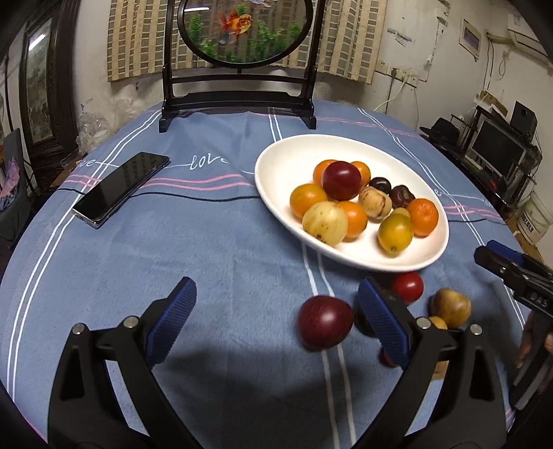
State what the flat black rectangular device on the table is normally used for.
Making calls and using apps

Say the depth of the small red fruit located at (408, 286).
15.0 centimetres

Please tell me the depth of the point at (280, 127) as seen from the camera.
43.0 centimetres

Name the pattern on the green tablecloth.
The tablecloth is blue, with stripes

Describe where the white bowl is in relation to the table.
The white bowl is on top of the table.

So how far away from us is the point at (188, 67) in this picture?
75.6 centimetres

